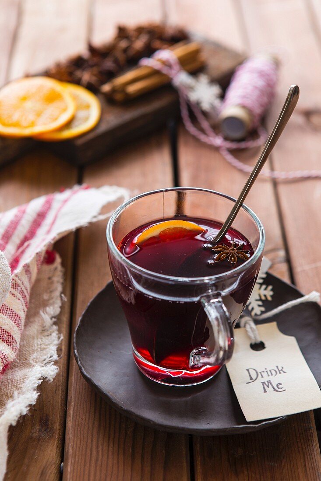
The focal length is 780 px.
Q: Give me the width of the twine spool @ 248,96, please. [centimeters] Tell me briefly.
A: I'd estimate 3.6 cm.
Q: Give me the width of the glass mug, please. [centimeters] Tell me briefly.
A: I'd estimate 7.2 cm.
Q: Estimate the actual length of the bundle of cinnamon sticks. [centimeters] Tell me briefly.
A: Roughly 8.5 cm at its longest.
